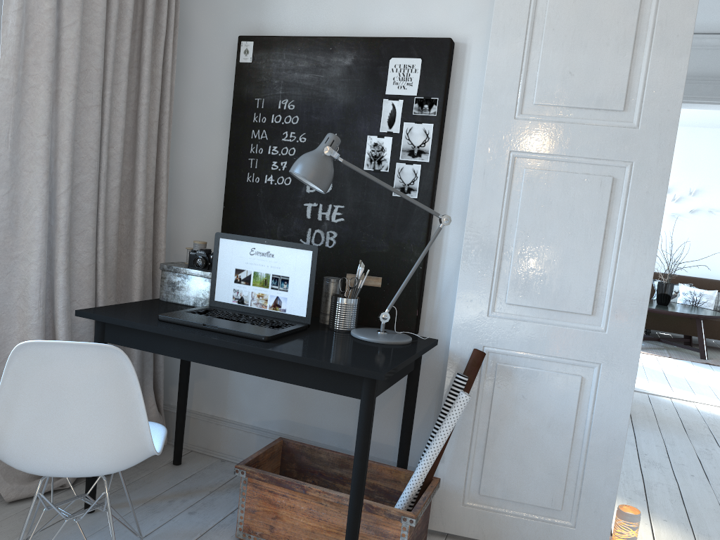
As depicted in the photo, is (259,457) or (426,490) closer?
(426,490)

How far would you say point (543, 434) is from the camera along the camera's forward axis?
7.55 ft

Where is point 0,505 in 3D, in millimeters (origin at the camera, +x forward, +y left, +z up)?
(2286, 1319, -823)

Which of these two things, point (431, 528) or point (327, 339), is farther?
point (431, 528)

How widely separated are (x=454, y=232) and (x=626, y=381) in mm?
839

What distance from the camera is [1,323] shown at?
2.21 metres

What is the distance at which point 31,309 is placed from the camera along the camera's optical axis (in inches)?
88.5

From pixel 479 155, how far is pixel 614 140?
0.46 meters

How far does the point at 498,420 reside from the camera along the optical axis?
7.64 feet

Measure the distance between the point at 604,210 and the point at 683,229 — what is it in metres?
7.19

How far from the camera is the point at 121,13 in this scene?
2.49m

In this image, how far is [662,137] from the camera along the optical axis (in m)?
2.13

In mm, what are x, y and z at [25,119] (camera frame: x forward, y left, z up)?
(2162, 1159, 560)

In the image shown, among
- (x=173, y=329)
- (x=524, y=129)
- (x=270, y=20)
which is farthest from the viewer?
(x=270, y=20)

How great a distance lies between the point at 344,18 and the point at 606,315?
5.19ft

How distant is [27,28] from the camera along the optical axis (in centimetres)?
212

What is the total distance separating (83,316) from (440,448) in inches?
52.2

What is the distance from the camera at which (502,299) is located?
229 cm

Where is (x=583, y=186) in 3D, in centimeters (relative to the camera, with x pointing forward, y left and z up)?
(220, -79, 33)

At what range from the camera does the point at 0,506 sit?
2282 millimetres

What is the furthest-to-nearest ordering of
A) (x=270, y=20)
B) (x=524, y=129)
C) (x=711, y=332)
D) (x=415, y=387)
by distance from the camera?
(x=711, y=332) → (x=270, y=20) → (x=415, y=387) → (x=524, y=129)

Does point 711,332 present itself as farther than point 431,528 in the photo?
Yes

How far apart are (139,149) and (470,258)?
1.44 m
